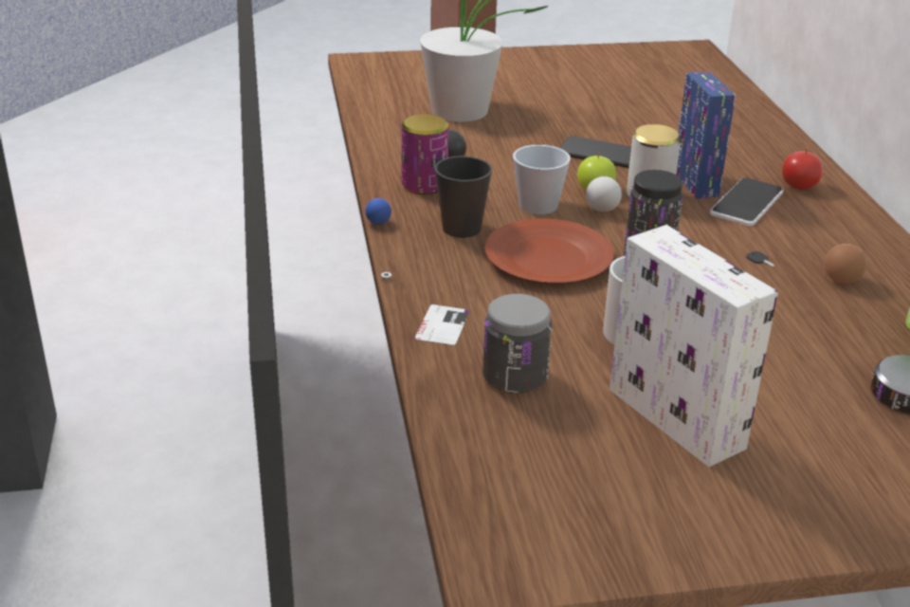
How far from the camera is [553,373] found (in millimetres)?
1451

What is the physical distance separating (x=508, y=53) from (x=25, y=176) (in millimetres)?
1690

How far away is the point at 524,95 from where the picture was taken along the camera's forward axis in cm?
222.1

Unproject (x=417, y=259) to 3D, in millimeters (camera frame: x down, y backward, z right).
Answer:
(-64, -1683, -54)

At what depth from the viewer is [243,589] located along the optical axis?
2046mm

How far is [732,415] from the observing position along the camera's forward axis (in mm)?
1281

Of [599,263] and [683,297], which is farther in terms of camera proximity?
[599,263]

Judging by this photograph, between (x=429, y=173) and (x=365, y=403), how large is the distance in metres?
0.811

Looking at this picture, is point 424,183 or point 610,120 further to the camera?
point 610,120

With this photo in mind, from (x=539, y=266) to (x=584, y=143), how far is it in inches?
16.91

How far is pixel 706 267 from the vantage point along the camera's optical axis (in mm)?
1256

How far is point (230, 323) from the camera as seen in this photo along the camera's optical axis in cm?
276.1

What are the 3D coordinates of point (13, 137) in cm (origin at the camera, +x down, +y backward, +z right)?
(-52.0, -362.6, -137.8)

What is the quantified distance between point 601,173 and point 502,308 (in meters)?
0.525

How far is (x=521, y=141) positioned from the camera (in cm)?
203.9

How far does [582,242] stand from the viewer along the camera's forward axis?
1720 millimetres

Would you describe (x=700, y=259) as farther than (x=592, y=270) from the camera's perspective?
No
